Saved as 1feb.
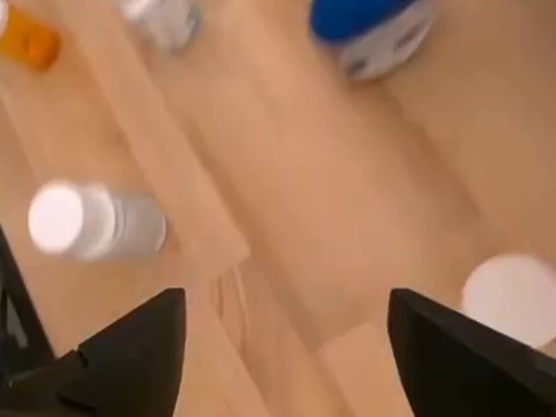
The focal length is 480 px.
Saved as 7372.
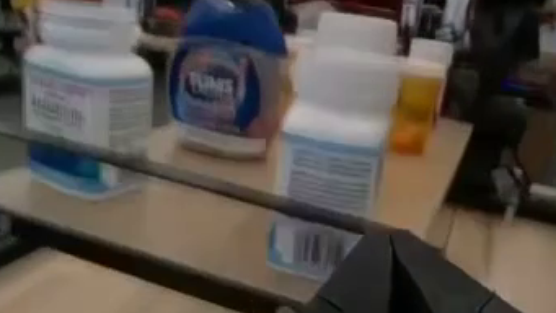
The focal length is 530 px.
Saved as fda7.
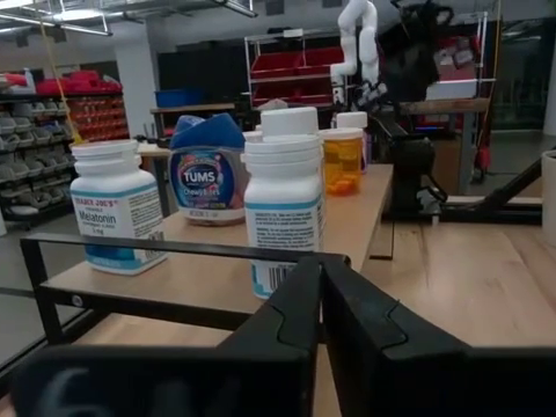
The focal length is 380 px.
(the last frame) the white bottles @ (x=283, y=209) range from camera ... 18.1 cm
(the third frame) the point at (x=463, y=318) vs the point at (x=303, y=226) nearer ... the point at (x=303, y=226)
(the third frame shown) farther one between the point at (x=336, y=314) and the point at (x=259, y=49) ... the point at (x=259, y=49)
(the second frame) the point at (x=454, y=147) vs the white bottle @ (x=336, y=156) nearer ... the white bottle @ (x=336, y=156)
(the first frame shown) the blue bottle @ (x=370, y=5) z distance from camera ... 25.0 cm
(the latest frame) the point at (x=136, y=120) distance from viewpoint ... 507.2 cm
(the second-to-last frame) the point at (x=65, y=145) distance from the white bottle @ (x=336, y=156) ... 11.0 cm
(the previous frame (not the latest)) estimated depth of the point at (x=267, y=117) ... 31.7 cm
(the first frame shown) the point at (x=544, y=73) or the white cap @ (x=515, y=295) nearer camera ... the white cap @ (x=515, y=295)
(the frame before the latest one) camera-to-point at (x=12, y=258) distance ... 46.2 cm
